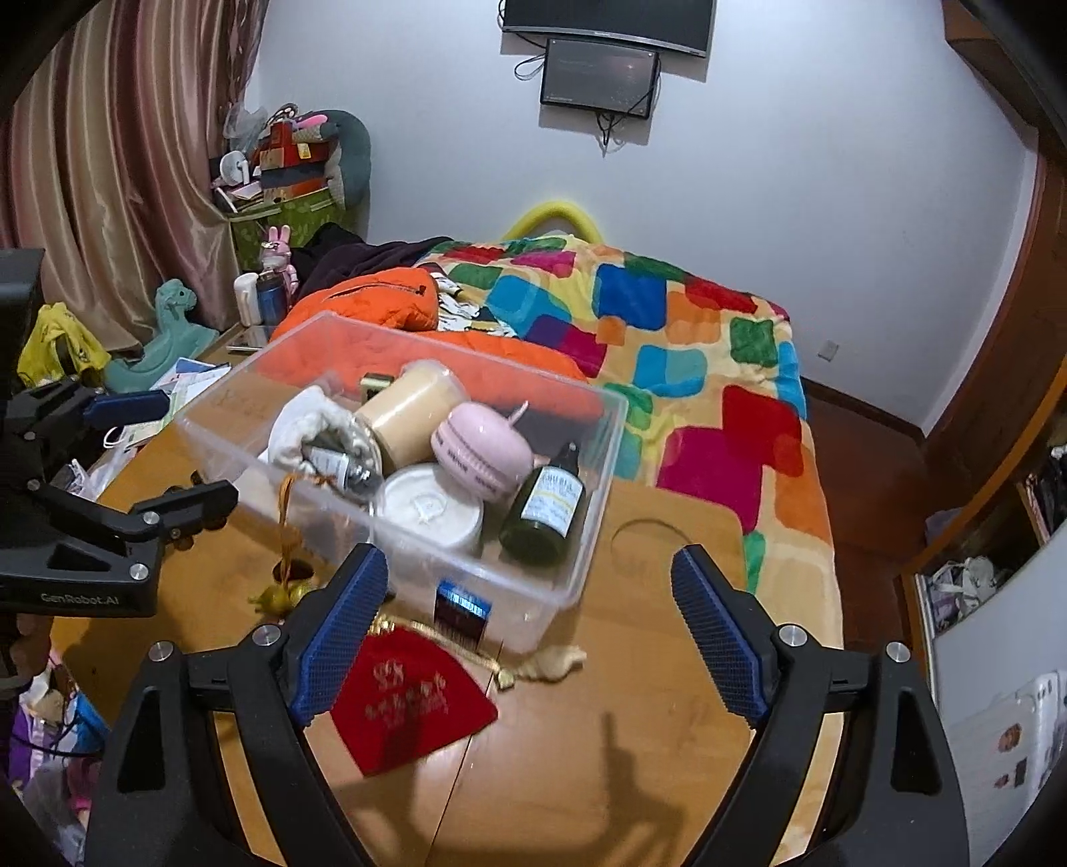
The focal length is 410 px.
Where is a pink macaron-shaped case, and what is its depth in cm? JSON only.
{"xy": [481, 444], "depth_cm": 22.2}
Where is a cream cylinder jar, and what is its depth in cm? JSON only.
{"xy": [411, 411], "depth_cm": 25.1}
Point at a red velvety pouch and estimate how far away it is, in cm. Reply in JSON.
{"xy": [407, 707], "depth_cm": 15.8}
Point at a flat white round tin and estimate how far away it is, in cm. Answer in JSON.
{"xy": [431, 514], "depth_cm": 22.4}
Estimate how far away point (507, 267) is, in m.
0.774
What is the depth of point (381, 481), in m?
0.231
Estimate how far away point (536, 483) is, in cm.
24.3
